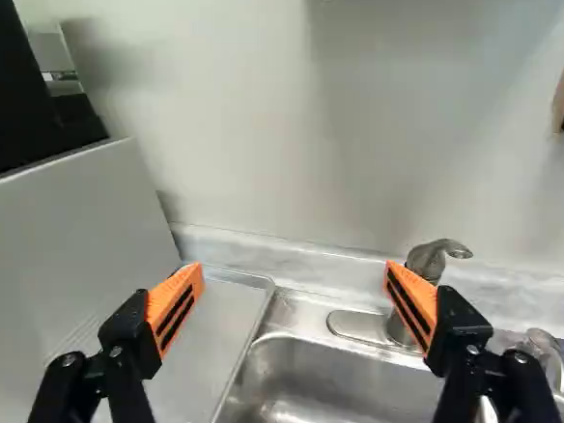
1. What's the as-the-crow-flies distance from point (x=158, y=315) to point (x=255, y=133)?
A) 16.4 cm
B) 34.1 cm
B
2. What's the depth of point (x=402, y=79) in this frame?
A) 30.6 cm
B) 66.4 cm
A
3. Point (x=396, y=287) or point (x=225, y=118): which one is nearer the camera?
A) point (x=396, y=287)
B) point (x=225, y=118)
A
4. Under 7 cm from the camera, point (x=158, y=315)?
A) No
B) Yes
A
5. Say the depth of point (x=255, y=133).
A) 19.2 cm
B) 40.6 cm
B
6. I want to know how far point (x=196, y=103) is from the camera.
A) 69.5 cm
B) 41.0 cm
B
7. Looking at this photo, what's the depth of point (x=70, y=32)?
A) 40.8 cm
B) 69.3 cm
A
